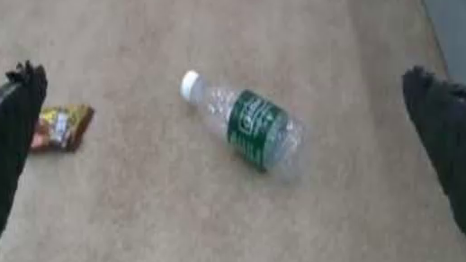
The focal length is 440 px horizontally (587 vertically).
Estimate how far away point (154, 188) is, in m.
0.559
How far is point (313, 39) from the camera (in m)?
0.702
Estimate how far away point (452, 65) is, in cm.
61.0
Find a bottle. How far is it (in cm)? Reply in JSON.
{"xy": [244, 119], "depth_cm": 53.6}
